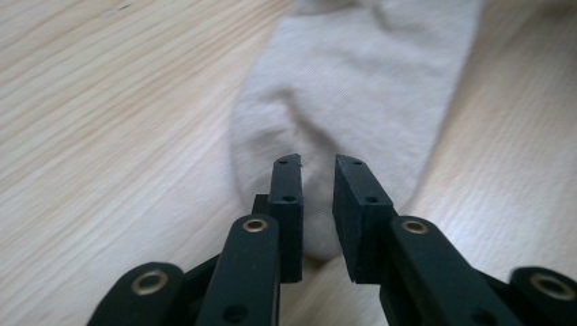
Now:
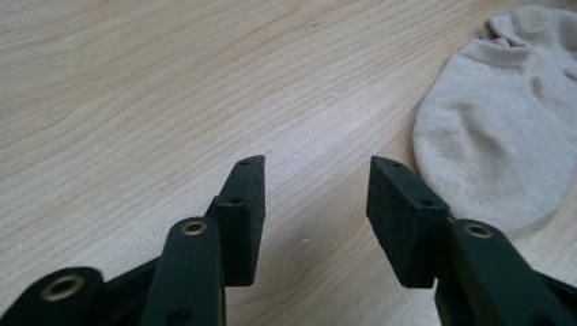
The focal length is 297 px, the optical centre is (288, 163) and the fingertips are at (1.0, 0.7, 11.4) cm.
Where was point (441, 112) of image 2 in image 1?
[260, 108]
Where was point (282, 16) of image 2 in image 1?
[80, 0]
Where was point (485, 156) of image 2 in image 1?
[323, 152]
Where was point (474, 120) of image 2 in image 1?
[299, 109]
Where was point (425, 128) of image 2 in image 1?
[241, 136]
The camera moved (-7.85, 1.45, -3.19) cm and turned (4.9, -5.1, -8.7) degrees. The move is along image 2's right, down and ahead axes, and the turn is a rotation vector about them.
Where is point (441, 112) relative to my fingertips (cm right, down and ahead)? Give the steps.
In image 1: (260, 108)
Lens distortion: small
Without the rotation = (260, 108) rotated by (-4.9, 5.1, 8.7) degrees = (293, 132)
Shift in x = 293 − 441 = -148 px
Pixels from centre = 293 − 288 = 5 px
Depth = (focal length × move right − pixels from centre × move ahead) / shift = (297 × (-7.85) − 5 × (-3.19)) / (-148) = (-2331.45 − (-15.95)) / (-148) = -2315.5 / (-148) = 15.6 cm
Right of the camera = (x − centre x) × depth / focal length = (441 − 288) × 15.6 / 297 = 8.0 cm
Down from the camera = (y − centre y) × depth / focal length = (112 − 163) × 15.6 / 297 = -2.7 cm
Offset = (right, down, depth) − fingertips = (8.0, -2.7, 15.6) − (1.0, 0.7, 11.4) = (7.0, -3.4, 4.2) cm
Between the fingers? no
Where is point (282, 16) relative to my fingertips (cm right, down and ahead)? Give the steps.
In image 1: (80, 0)
Lens distortion: small
Without the rotation = (80, 0) rotated by (-4.9, 5.1, 8.7) degrees = (147, 14)
Shift in x = 147 − 282 = -135 px
Pixels from centre = 147 − 288 = -141 px
Depth = (focal length × move right − pixels from centre × move ahead) / shift = (297 × (-7.85) − (-141) × (-3.19)) / (-135) = (-2331.45 − 449.79) / (-135) = -2781.24 / (-135) = 20.6 cm
Right of the camera = (x − centre x) × depth / focal length = (282 − 288) × 20.6 / 297 = -0.4 cm
Down from the camera = (y − centre y) × depth / focal length = (16 − 163) × 20.6 / 297 = -10.2 cm
Offset = (right, down, depth) − fingertips = (-0.4, -10.2, 20.6) − (1.0, 0.7, 11.4) = (-1.4, -10.9, 9.2) cm
Between the fingers? no
